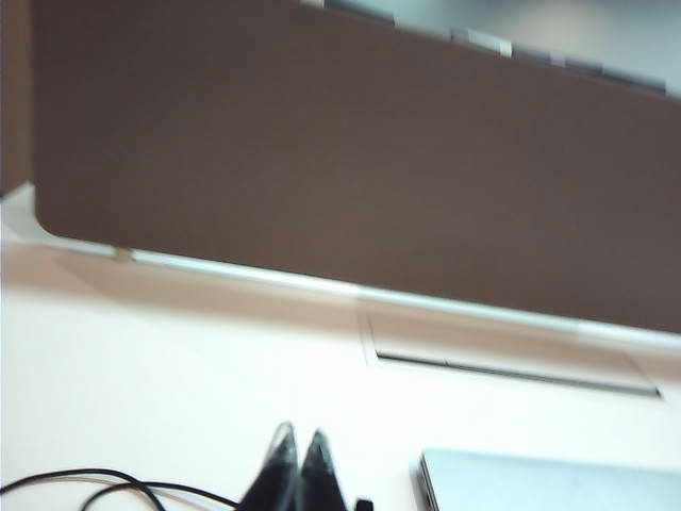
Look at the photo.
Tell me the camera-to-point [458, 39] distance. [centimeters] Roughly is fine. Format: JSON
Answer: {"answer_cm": 52}
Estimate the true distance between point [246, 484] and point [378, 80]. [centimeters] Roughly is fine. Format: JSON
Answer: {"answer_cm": 42}
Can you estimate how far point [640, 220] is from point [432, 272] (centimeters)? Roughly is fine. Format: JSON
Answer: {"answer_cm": 28}
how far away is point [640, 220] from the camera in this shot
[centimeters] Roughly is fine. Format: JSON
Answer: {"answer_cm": 63}
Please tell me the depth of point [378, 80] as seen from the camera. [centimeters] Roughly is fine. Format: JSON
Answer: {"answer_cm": 53}
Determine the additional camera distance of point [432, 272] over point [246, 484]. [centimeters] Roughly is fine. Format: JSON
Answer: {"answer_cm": 29}
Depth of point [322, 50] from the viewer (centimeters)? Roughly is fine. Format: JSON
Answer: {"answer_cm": 52}
